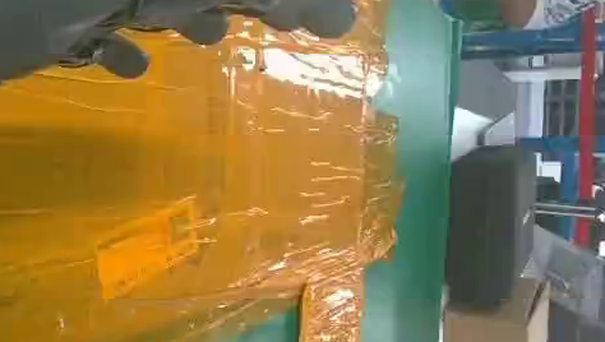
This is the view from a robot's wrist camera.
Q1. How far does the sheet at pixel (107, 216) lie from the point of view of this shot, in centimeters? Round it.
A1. 27 centimeters.

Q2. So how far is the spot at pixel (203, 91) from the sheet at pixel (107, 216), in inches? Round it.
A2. 4 inches.

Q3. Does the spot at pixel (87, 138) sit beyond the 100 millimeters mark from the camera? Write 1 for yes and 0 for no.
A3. 1

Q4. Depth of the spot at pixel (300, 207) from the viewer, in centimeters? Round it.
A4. 44 centimeters.

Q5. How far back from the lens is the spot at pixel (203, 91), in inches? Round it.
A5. 13 inches.

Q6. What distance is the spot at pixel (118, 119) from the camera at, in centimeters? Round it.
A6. 27 centimeters.

